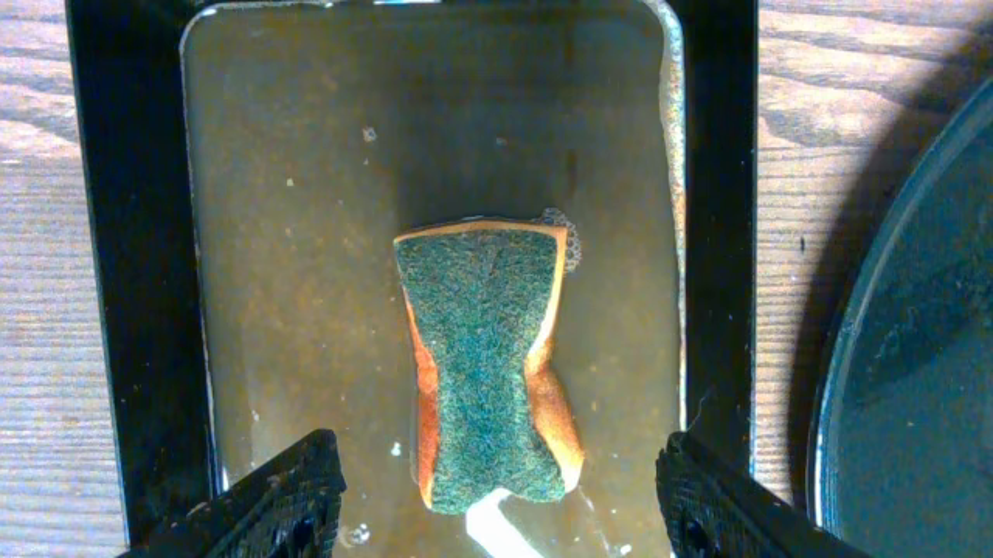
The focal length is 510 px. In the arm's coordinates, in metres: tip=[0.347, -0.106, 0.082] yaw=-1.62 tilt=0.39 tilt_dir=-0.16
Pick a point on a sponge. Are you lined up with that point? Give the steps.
Sponge: pixel (484, 365)
Going straight down, the gripper lands at: (488, 380)
Offset right in the picture ≈ -0.001 m
Offset up in the picture ≈ 0.005 m
Picture right, in the arm's axes = (cos(yaw), sin(yaw)) = (cos(-1.62), sin(-1.62)) = (-0.049, -0.999)
Picture up, in the arm's axes = (-sin(yaw), cos(yaw)) = (0.999, -0.049)
Move = offset right × picture right + offset up × picture up = -0.001 × (-0.049, -0.999) + 0.005 × (0.999, -0.049) = (0.005, 0.001) m
New position = tip + move = (0.347, -0.106) + (0.005, 0.001) = (0.352, -0.105) m
Length of the move = √(0.005² + 0.001²) = 0.005 m
Lined up (within 0.02 m)? 0.005 < 0.02, so yes
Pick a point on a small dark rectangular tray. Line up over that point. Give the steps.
Small dark rectangular tray: pixel (124, 310)
Going straight down, the gripper lands at: (488, 380)
Offset right in the picture ≈ -0.106 m
Offset up in the picture ≈ 0.020 m
Picture right, in the arm's axes = (cos(yaw), sin(yaw)) = (cos(-1.62), sin(-1.62)) = (-0.049, -0.999)
Picture up, in the arm's axes = (-sin(yaw), cos(yaw)) = (0.999, -0.049)
Move = offset right × picture right + offset up × picture up = -0.106 × (-0.049, -0.999) + 0.020 × (0.999, -0.049) = (0.025, 0.105) m
New position = tip + move = (0.347, -0.106) + (0.025, 0.105) = (0.372, -0.001) m
Length of the move = √(0.025² + 0.105²) = 0.108 m
Already lined up (within 0.02 m)? 0.108 ≥ 0.02, so no
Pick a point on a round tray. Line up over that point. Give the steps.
Round tray: pixel (916, 341)
Going straight down, the gripper lands at: (488, 380)
Offset right in the picture ≈ 0.157 m
Offset up in the picture ≈ 0.007 m
Picture right, in the arm's axes = (cos(yaw), sin(yaw)) = (cos(-1.62), sin(-1.62)) = (-0.049, -0.999)
Picture up, in the arm's axes = (-sin(yaw), cos(yaw)) = (0.999, -0.049)
Move = offset right × picture right + offset up × picture up = 0.157 × (-0.049, -0.999) + 0.007 × (0.999, -0.049) = (-0.001, -0.157) m
New position = tip + move = (0.347, -0.106) + (-0.001, -0.157) = (0.346, -0.263) m
Length of the move = √((-0.001)² + (-0.157)²) = 0.157 m
Already lined up (within 0.02 m)? 0.157 ≥ 0.02, so no
